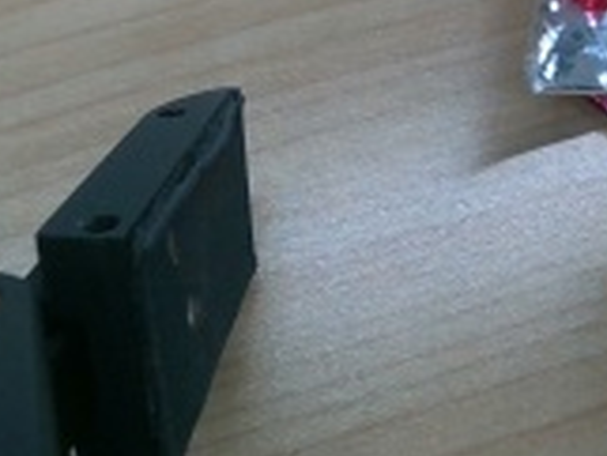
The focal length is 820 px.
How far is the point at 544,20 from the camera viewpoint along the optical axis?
114mm

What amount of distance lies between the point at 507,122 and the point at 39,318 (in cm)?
7.4

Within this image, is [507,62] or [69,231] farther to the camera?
[507,62]

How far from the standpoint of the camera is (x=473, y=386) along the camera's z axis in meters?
0.11

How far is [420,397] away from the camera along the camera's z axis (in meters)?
0.11

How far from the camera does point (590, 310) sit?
11.2 centimetres

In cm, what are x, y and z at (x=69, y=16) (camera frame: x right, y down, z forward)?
(-3.5, -3.3, 13.1)

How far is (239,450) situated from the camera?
10.9cm

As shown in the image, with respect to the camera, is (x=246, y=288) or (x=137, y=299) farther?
(x=246, y=288)

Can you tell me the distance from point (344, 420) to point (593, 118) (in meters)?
0.06

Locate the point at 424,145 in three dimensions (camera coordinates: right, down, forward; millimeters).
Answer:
(18, -12, 122)

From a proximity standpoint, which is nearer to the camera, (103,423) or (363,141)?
(103,423)

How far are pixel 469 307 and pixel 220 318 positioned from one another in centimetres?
3.6

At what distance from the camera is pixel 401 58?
4.98 inches

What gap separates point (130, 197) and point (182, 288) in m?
0.01

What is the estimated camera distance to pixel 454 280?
0.12m

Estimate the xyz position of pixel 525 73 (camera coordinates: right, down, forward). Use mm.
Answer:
(35, -24, 125)

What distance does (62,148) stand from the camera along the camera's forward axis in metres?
0.12

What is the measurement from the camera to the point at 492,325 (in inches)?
4.43
